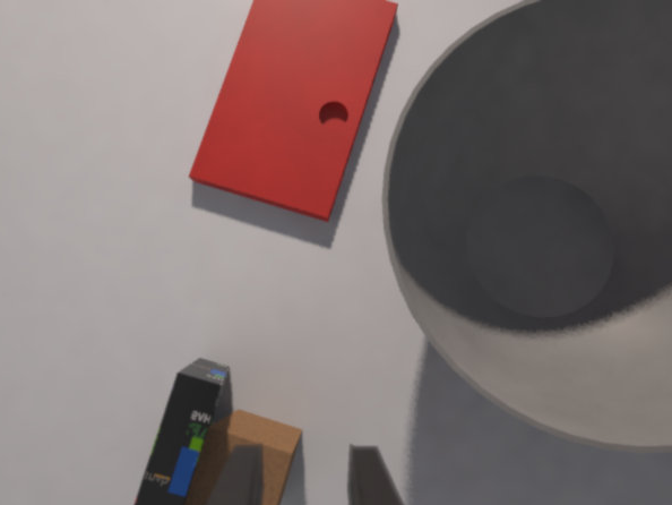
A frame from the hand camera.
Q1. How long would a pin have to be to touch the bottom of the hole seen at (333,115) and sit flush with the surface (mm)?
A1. 6

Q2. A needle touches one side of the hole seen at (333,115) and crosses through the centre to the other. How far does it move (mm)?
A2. 19

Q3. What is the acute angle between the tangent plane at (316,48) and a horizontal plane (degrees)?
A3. 0

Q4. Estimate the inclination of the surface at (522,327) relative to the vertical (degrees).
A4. 46

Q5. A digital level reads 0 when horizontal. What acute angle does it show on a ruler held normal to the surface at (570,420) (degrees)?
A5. 19

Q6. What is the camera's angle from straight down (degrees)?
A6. 11

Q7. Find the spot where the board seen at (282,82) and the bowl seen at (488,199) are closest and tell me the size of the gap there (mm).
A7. 57

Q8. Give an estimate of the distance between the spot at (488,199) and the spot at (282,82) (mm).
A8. 154

